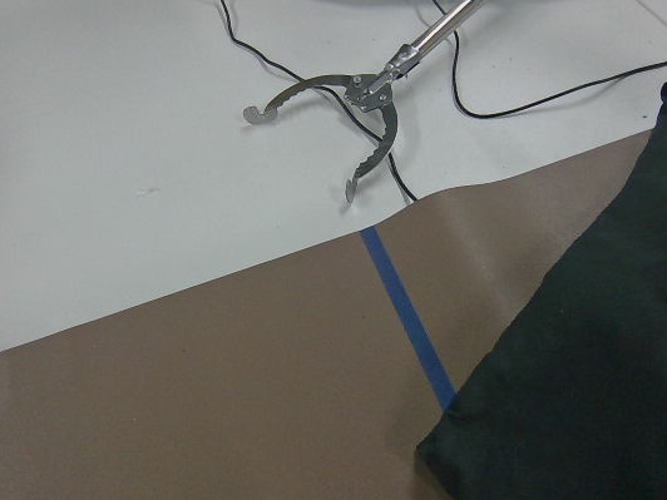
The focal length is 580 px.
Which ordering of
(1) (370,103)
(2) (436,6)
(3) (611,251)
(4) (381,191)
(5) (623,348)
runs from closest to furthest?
(5) (623,348), (3) (611,251), (4) (381,191), (1) (370,103), (2) (436,6)

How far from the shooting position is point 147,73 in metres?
0.664

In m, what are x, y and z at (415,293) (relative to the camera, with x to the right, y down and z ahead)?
(0.048, 0.026, 0.343)

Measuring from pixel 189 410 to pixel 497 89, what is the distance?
1.440 ft

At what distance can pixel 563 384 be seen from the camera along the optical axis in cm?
29.1

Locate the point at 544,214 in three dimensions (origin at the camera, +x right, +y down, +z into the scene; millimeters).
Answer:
(133, -22, 367)

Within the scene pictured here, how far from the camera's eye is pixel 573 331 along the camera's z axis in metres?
0.302

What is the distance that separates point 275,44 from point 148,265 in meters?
0.309

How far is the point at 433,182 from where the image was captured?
52.7 cm

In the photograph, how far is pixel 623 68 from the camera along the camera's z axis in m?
0.586

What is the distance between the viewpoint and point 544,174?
38.5 cm

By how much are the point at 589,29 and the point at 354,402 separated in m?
0.518

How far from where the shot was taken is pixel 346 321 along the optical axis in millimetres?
339

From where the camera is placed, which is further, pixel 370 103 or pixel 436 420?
pixel 370 103

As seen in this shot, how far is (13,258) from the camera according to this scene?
0.529 m

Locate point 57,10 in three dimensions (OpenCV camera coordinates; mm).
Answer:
(-355, -308, 759)

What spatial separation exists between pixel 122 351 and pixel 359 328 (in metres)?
0.140

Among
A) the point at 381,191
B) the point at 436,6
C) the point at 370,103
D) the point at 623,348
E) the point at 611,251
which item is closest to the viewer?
the point at 623,348

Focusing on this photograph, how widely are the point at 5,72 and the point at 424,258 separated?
0.596 metres

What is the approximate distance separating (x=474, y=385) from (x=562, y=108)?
1.214 ft

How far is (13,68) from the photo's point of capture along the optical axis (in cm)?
69.6

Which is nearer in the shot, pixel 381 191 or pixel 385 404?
pixel 385 404

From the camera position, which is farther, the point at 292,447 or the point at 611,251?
the point at 611,251
